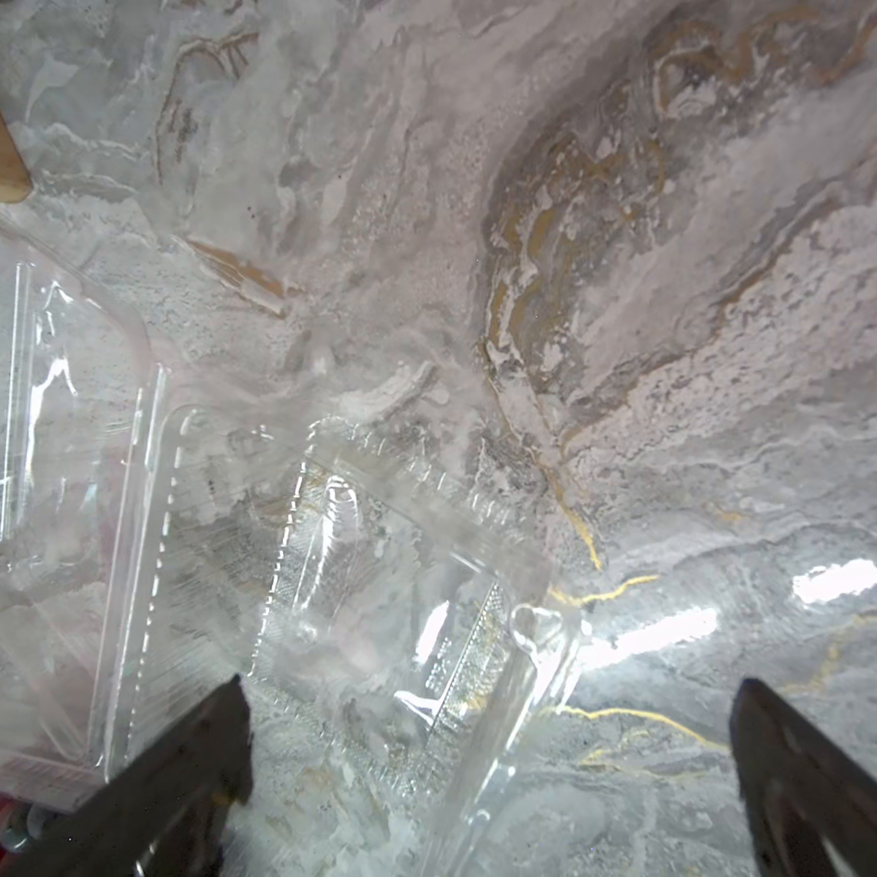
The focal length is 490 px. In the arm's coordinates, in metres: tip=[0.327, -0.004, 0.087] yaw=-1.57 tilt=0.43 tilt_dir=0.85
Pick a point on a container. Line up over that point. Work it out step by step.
Container: at (176, 537)
Where the gripper would land: (558, 547)
Error right in the picture ≈ -0.179 m
Error up in the picture ≈ -0.023 m, after correcting for the viewing angle (in raw pixels, the point is above the landing spot)
Picture right, in the arm's axes = (cos(yaw), sin(yaw)) = (cos(-1.57), sin(-1.57)) = (0.001, -1.000)
Picture up, in the arm's axes = (-sin(yaw), cos(yaw)) = (1.000, 0.001)
Move = error right × picture right + error up × picture up = -0.179 × (0.001, -1.000) + (-0.023) × (1.000, 0.001) = (-0.023, 0.179) m
New position = tip + move = (0.327, -0.004) + (-0.023, 0.179) = (0.304, 0.175) m
Length of the move = √((-0.023)² + 0.179²) = 0.180 m
Lined up to begin with (within 0.02 m)? 0.180 ≥ 0.02, so no
